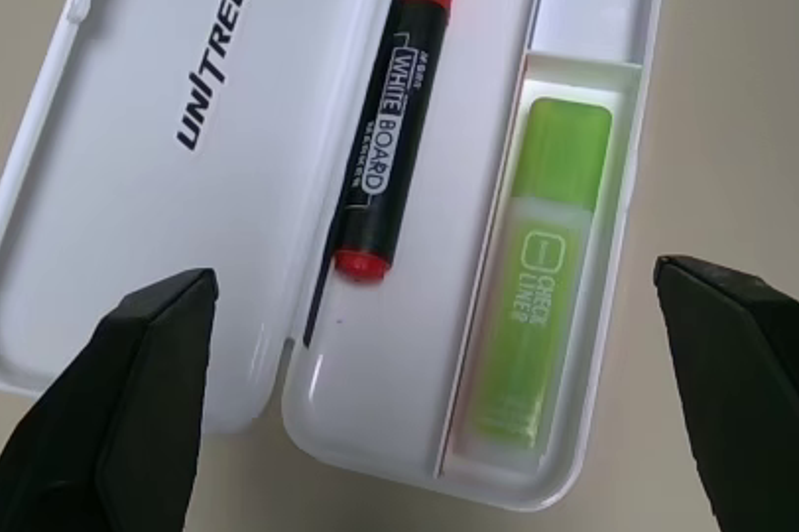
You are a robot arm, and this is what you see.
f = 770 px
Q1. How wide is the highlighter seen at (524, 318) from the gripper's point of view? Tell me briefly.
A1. To grasp the highlighter seen at (524, 318), the gripper must open about 2.5 cm.

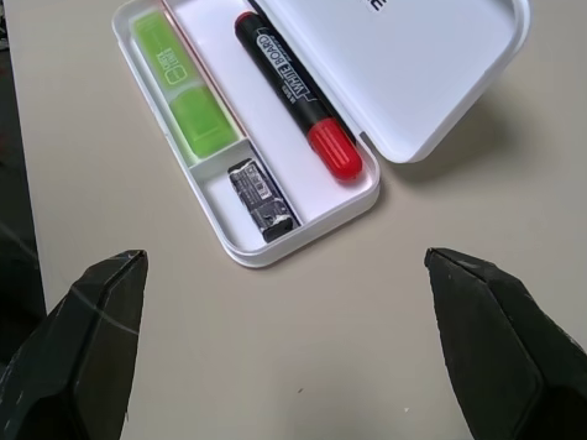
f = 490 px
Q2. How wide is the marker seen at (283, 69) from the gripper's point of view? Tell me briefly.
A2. To grasp the marker seen at (283, 69), the gripper must open about 1.8 cm.

